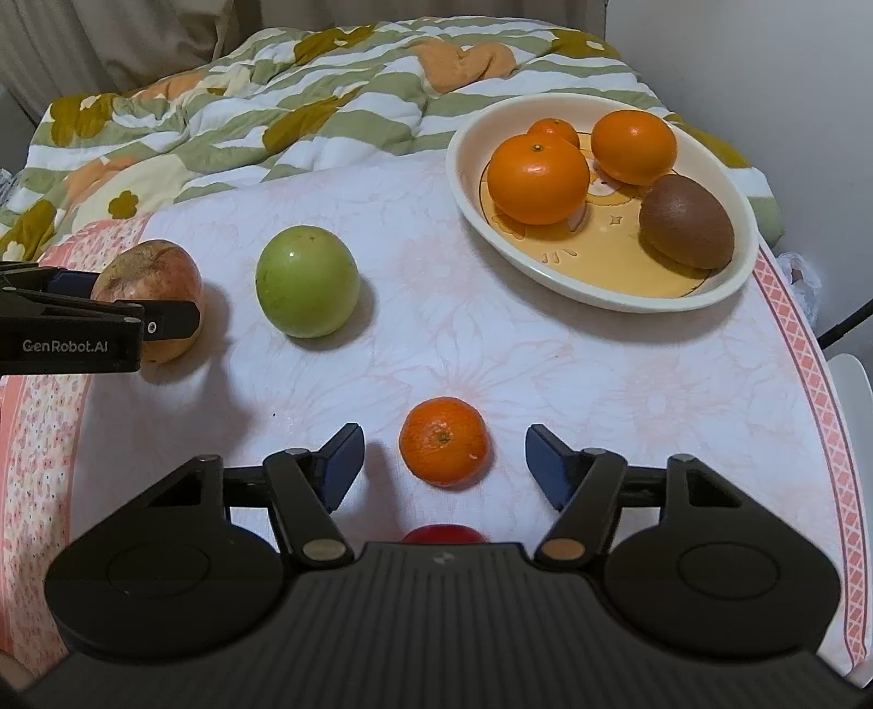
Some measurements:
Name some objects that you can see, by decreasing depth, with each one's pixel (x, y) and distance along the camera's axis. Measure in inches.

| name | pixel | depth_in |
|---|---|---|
| green patterned blanket | [285, 102] | 27.0 |
| white yellow bowl | [471, 148] | 9.5 |
| large orange | [560, 128] | 9.2 |
| large orange | [637, 148] | 8.5 |
| large orange | [534, 179] | 7.8 |
| brown avocado | [681, 220] | 7.5 |
| green apple | [307, 280] | 6.9 |
| red round fruit | [155, 269] | 6.6 |
| red round fruit | [434, 534] | 5.5 |
| large orange | [443, 441] | 5.4 |

